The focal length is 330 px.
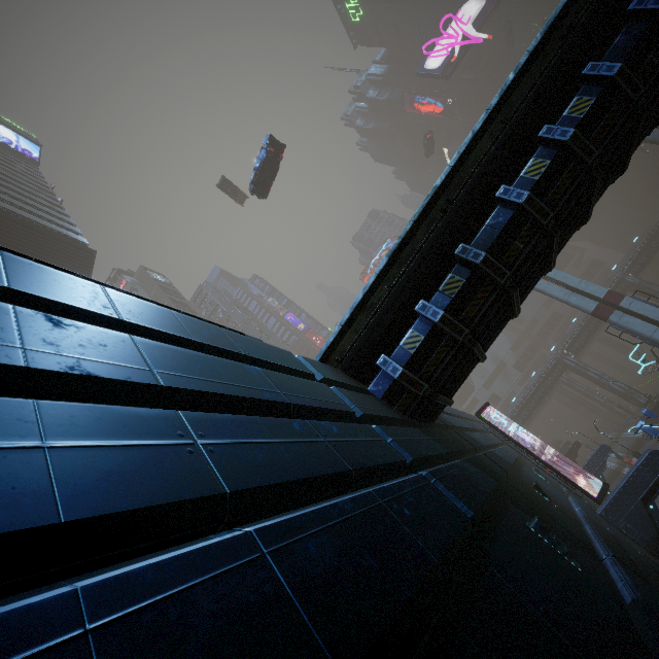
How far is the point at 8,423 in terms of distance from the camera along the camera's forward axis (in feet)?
4.43

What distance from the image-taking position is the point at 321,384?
503 cm

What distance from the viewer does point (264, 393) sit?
330 centimetres

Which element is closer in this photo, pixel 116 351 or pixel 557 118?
pixel 116 351

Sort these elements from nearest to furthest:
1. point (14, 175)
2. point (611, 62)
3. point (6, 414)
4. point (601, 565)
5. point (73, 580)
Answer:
point (73, 580) < point (6, 414) < point (611, 62) < point (601, 565) < point (14, 175)

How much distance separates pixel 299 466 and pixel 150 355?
1436 millimetres

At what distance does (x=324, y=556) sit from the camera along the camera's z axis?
178 cm

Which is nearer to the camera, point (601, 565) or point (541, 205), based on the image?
point (541, 205)

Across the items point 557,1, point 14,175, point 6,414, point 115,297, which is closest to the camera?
point 6,414

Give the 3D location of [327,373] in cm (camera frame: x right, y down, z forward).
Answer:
(-3, 80, 604)

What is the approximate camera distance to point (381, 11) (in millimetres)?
66688

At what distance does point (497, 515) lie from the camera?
5387 millimetres

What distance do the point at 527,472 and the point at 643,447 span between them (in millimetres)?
34244

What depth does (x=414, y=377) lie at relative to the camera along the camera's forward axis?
6.45 metres

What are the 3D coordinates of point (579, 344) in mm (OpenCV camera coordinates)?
(35404, 2117, 46719)

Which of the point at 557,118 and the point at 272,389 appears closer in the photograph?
the point at 272,389

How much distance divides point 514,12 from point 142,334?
76578mm

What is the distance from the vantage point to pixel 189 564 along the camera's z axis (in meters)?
1.29

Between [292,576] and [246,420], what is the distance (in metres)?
1.24

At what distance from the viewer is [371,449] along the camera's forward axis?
12.4 feet

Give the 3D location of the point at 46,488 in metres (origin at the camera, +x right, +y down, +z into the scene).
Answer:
(-1.04, 0.59, 1.21)

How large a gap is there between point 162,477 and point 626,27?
9979mm

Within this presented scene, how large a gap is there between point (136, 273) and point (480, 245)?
81.1m
